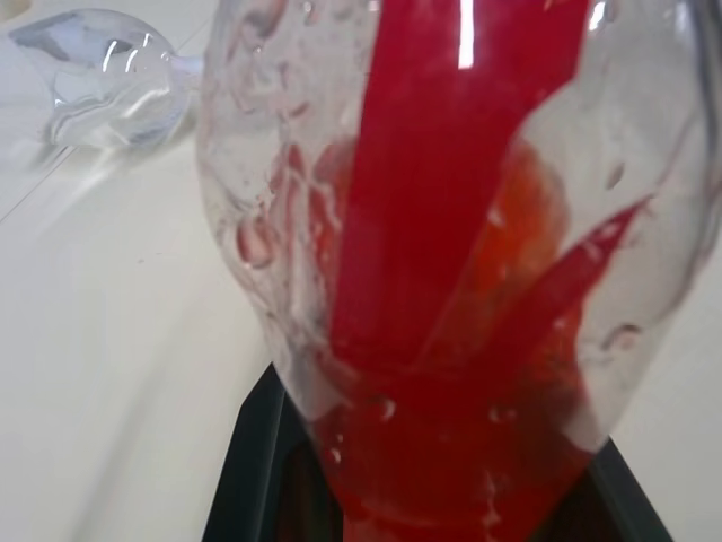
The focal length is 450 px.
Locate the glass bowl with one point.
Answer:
(100,72)

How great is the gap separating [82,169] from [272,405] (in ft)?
0.817

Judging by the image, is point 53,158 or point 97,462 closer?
point 97,462

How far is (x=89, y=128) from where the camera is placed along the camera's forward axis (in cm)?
24.6

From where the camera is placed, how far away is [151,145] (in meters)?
0.258

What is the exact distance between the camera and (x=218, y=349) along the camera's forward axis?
16.0cm

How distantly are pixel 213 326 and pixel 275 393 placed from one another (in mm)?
104

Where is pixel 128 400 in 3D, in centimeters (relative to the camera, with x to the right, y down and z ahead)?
(-8.0, 4.4, 15.2)

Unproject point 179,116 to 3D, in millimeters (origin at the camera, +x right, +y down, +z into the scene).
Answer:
(-102, -89, 250)

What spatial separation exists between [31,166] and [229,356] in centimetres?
20.6

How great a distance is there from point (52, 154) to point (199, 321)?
18.5 cm

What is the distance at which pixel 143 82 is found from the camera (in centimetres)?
23.5

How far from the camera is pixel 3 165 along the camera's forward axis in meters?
0.267

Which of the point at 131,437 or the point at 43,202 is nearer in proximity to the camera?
the point at 131,437

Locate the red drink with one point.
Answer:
(451, 261)

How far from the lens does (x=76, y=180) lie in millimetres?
248

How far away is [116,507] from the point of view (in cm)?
13.0

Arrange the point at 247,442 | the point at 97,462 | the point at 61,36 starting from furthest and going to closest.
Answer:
the point at 61,36 > the point at 97,462 > the point at 247,442

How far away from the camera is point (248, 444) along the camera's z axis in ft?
0.205
